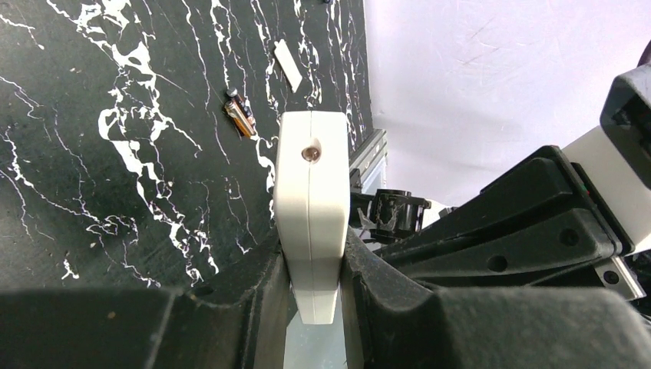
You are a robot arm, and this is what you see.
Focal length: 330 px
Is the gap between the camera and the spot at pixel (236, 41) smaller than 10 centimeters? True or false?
false
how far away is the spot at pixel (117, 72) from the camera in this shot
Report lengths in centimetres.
~22.3 centimeters
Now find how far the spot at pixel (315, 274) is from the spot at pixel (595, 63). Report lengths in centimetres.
~68.2 centimeters
